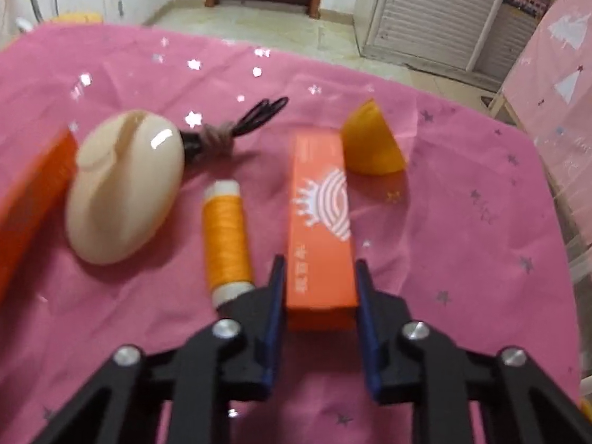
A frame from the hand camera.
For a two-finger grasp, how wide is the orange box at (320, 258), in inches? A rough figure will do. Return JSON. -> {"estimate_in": 1}
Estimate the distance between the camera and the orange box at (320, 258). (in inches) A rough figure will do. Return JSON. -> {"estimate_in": 4}
